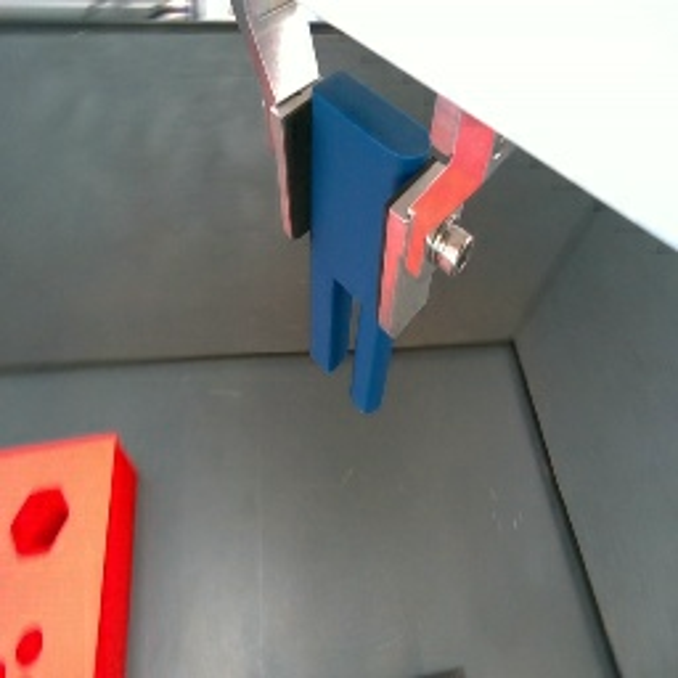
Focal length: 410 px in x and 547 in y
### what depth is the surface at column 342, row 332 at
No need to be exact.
Roughly 0.18 m from the viewpoint.

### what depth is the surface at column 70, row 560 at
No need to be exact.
Roughly 0.26 m from the viewpoint.

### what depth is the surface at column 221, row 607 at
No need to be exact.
Roughly 0.30 m from the viewpoint.

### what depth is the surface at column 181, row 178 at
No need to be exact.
Roughly 0.35 m from the viewpoint.

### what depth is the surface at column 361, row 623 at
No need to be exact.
Roughly 0.30 m from the viewpoint.

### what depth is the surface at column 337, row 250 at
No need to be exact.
Roughly 0.15 m from the viewpoint.

